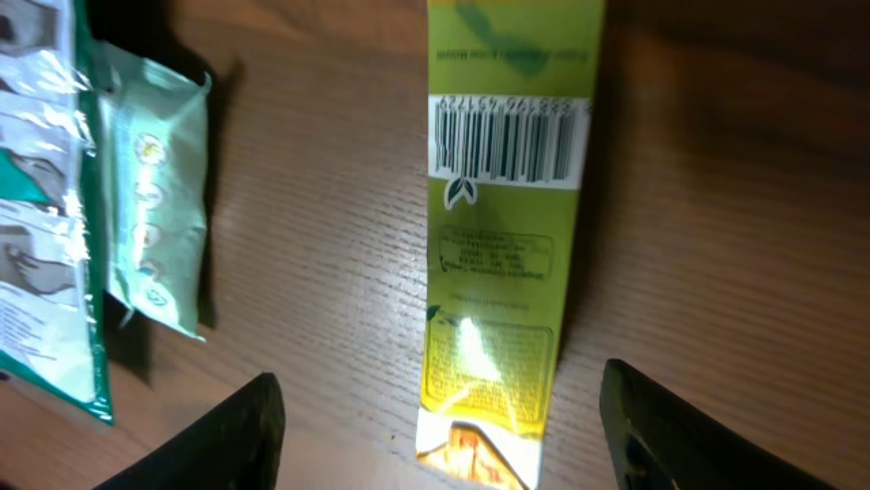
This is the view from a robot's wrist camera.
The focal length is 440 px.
Input: Before grasping the package at (152,101), should you move the gripper right? Write 1 for yes and 0 for no.
Output: 0
Input: Before grasping the packet at (52,353), should you move the gripper right? Write 1 for yes and 0 for no.
Output: 0
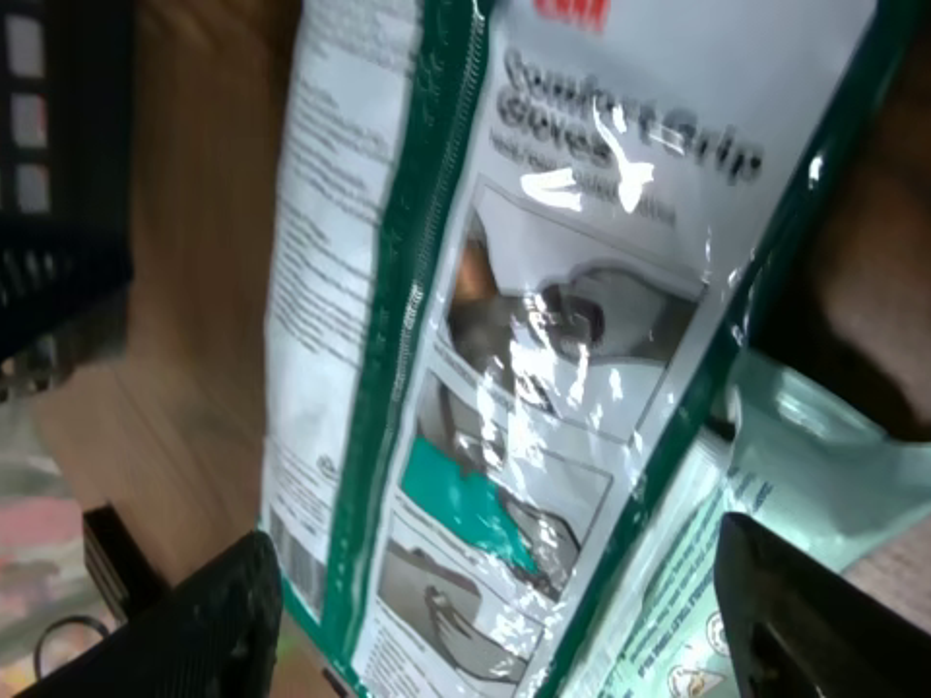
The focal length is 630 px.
Input: Before grasping the package at (561,161), should you move the gripper right? Write 1 for yes and 0 for no.
Output: 1
Input: Before grasping the barcode at (303,569), should you move the gripper right? Write 1 for yes and 0 for no.
Output: 0
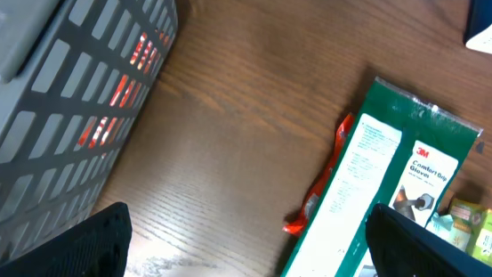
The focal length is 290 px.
Input: Before grasping the grey lattice basket at (47,121), should you move the gripper right? Write 1 for yes and 0 for no.
Output: 0
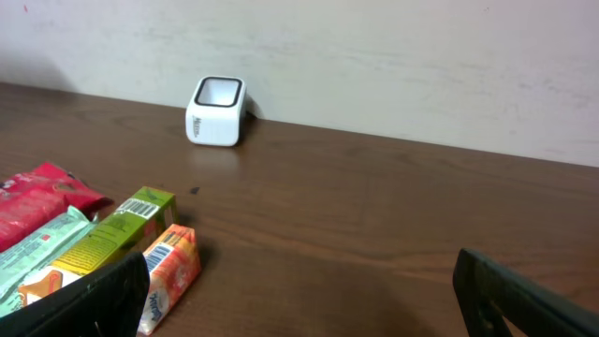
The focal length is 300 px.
Input: Before grasping the white scanner at (215,113), should you move the gripper right? Write 1 for yes and 0 for no.
Output: 0
